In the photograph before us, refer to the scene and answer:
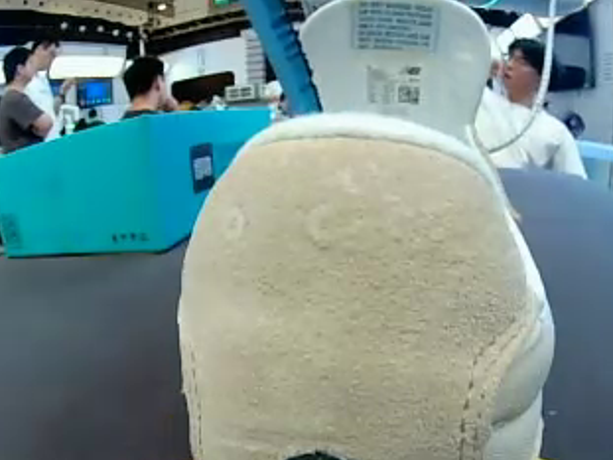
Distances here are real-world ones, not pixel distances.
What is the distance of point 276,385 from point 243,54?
7397mm

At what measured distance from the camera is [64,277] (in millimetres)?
377

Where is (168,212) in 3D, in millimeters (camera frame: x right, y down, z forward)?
(-146, -22, 425)

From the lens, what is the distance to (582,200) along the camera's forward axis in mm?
572

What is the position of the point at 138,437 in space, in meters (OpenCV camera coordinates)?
(-0.078, 0.087, 0.159)

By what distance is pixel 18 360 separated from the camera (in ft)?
0.746

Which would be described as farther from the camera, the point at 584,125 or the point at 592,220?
the point at 584,125

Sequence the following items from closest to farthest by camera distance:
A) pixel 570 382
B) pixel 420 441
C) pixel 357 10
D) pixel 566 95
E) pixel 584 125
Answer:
pixel 420 441 → pixel 357 10 → pixel 570 382 → pixel 584 125 → pixel 566 95

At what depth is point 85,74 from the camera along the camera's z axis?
6.448 meters

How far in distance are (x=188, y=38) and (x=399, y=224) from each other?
8304 millimetres

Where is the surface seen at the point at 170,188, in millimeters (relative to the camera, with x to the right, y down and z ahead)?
(-145, -47, 428)

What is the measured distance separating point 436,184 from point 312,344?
33mm

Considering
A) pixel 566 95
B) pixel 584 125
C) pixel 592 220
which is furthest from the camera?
pixel 566 95

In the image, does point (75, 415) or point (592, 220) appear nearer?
point (75, 415)

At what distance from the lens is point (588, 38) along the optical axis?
413.6 cm

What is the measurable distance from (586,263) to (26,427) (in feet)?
1.415

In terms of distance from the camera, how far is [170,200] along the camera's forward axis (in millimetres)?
426

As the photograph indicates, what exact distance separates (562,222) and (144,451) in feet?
1.635

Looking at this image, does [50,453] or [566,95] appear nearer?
[50,453]

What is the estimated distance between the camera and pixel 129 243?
422 mm

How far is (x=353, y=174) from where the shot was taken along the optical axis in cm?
6.7

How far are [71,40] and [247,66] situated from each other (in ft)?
10.874

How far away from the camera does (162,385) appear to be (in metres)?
0.197
